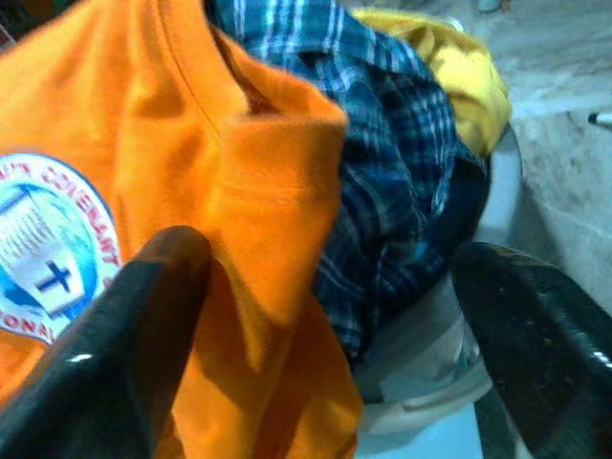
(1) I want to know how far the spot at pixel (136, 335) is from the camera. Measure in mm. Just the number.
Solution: 61
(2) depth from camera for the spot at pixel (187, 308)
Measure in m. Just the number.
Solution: 0.081
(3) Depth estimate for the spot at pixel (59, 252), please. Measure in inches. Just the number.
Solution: 5.8
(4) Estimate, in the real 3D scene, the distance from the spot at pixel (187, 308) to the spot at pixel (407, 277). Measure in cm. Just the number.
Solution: 13.0
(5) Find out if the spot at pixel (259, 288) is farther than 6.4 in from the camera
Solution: no
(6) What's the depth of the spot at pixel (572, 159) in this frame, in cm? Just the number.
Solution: 97.6
